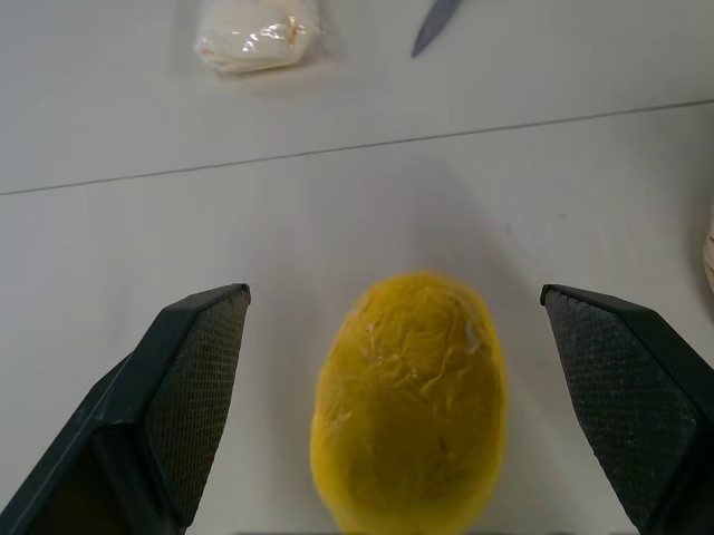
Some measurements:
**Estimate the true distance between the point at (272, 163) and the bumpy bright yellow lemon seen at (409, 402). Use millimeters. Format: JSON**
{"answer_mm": 147}

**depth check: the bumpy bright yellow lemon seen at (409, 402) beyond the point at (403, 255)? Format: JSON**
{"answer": false}

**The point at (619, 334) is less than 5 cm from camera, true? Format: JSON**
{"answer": false}

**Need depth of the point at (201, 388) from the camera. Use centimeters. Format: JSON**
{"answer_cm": 7.4}

